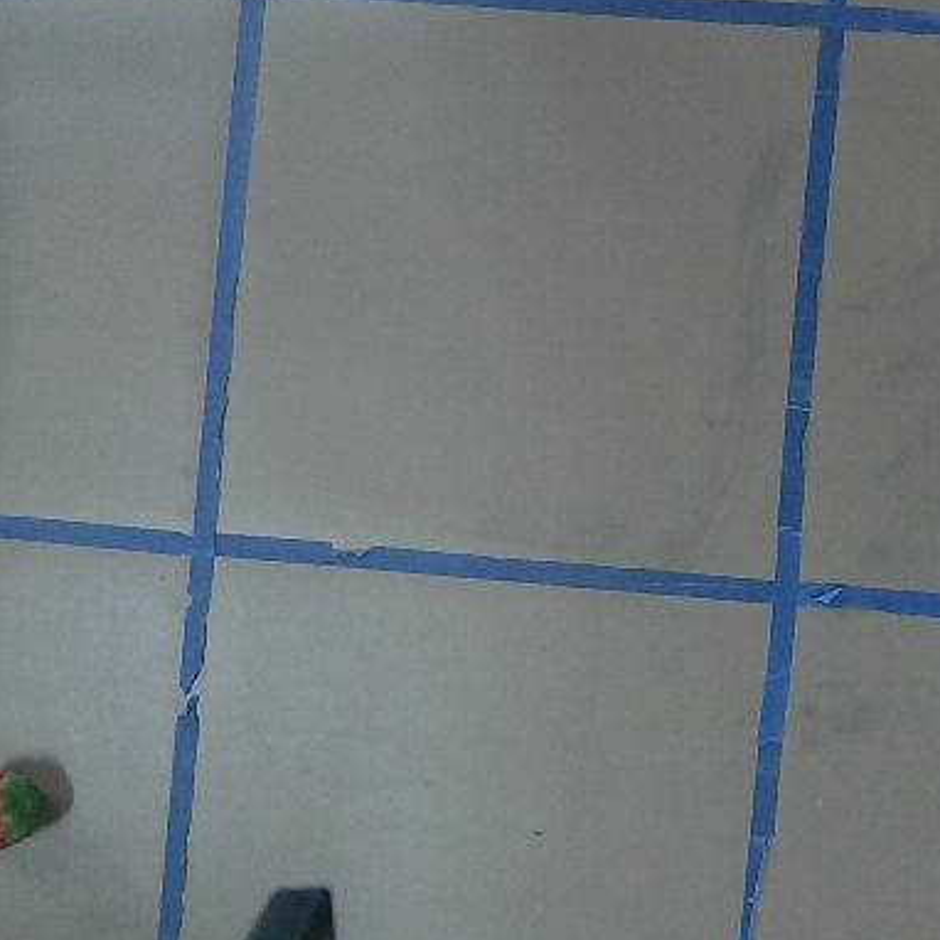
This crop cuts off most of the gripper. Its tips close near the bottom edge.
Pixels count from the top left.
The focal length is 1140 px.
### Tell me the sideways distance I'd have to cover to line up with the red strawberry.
10 in left

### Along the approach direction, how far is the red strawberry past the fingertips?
11 in

